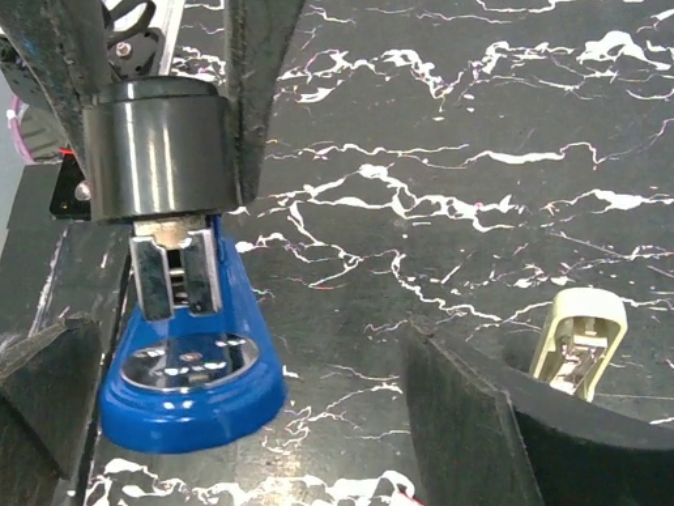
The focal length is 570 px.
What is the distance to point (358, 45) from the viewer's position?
47.7cm

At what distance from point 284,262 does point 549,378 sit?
19.1cm

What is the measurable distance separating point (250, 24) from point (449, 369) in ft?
0.244

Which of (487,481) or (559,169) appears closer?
(487,481)

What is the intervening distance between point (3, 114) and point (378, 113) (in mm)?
365

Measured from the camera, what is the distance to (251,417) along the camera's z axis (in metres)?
0.101

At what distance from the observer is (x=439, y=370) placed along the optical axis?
0.379ft

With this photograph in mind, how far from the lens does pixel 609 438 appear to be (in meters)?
0.067

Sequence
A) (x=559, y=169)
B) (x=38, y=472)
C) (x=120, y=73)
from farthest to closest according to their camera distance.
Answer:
1. (x=120, y=73)
2. (x=559, y=169)
3. (x=38, y=472)

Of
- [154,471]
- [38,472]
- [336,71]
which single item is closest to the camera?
[38,472]

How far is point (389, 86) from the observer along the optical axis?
1.490ft

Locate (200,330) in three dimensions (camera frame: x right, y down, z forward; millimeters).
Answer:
(-27, 15, 109)

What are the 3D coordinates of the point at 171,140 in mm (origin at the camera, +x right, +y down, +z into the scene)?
(-28, -19, 94)

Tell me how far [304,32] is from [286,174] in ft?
0.467

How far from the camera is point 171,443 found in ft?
0.311

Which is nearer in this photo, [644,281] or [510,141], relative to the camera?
[644,281]

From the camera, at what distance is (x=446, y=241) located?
15.57 inches

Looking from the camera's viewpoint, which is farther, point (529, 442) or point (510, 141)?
point (510, 141)

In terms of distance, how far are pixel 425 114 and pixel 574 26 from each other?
0.130 m

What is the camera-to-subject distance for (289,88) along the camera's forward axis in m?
0.471

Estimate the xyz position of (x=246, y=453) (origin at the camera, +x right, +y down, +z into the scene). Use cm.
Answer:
(-5.9, 12.9, 35.9)

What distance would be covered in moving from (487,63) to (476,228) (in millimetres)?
140

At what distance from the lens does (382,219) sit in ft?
1.344
